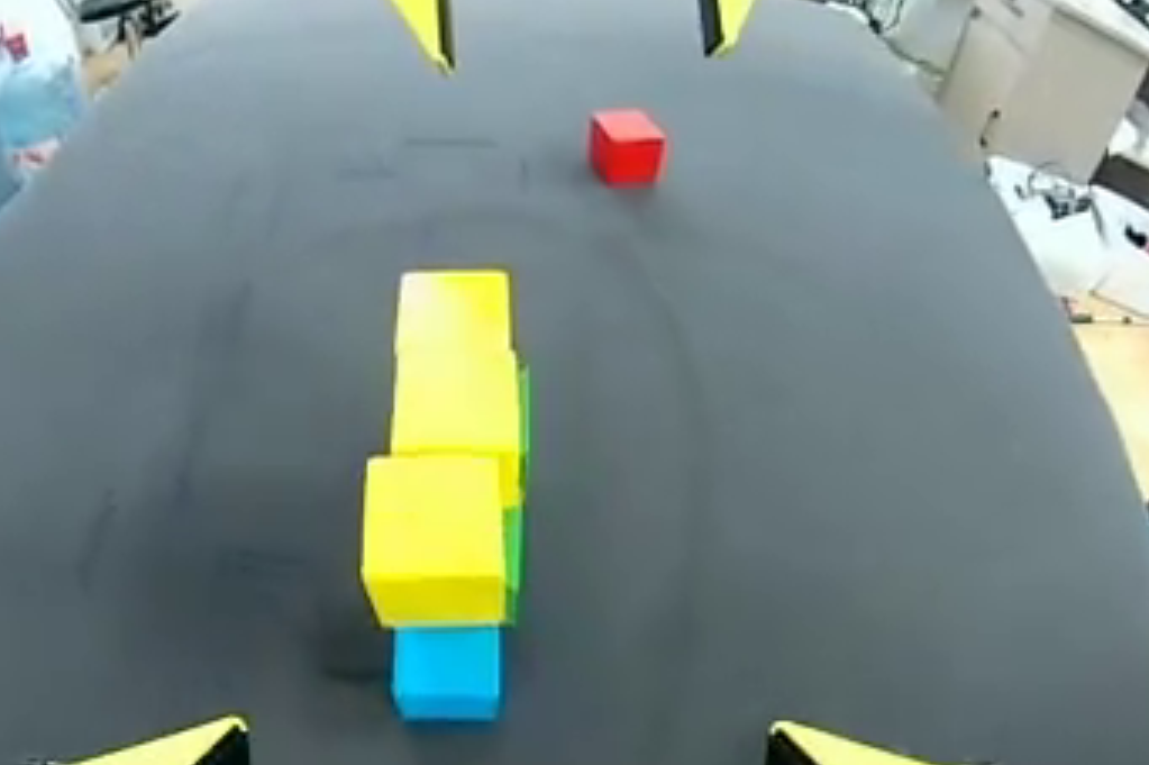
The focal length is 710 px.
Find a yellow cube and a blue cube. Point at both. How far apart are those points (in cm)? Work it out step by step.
Yellow cube: pixel (429, 544), depth ≈ 15.2 cm
Blue cube: pixel (446, 679), depth ≈ 19.5 cm
Difference in the image plane ≈ 4.3 cm
Depth difference = 19.5 - 15.2 = 4.3 cm
Distance = √(difference in the image plane² + depth difference²) = √(4.3² + 4.3²) = 6.1 cm
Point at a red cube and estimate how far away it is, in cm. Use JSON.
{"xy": [625, 136], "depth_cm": 34.0}
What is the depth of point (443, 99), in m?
0.415
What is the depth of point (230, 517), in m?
0.254
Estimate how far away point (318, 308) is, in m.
0.312
